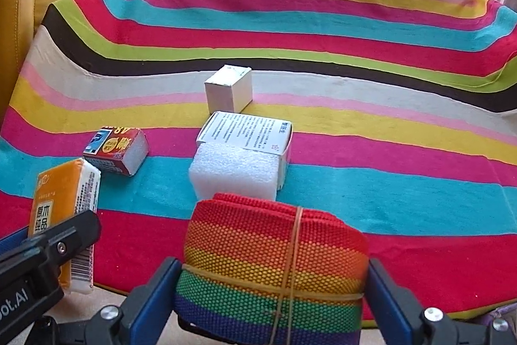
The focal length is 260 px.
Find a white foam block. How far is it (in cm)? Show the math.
Location: (220, 168)
Edge pixels: (189, 171), (278, 171)
Span in pixels = 278 - 189 = 89 px
Physical span ~ 5.7 cm
Distance from the camera = focal length * physical span / span in pixels = 260 * 5.7 / 89 = 16.7 cm
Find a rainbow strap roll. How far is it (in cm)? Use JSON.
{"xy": [272, 273], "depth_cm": 8.9}
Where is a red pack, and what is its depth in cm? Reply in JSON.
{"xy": [114, 149], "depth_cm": 19.8}
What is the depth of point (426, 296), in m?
0.151
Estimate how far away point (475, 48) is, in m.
0.339
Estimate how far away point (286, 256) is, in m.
0.091
